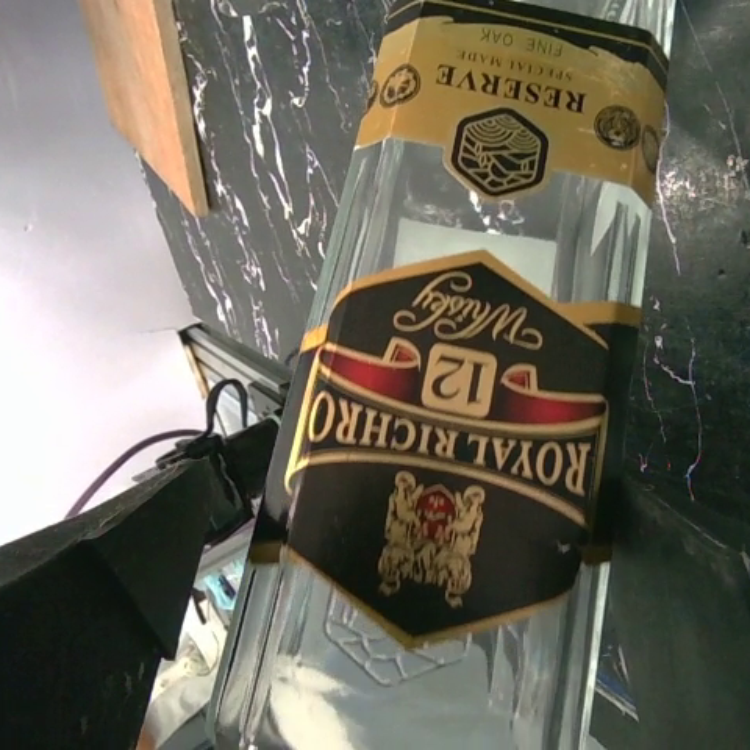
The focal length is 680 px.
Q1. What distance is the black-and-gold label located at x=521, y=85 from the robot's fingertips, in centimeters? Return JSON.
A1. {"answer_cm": 8.2}

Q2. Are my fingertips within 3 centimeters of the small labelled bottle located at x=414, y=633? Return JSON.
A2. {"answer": false}

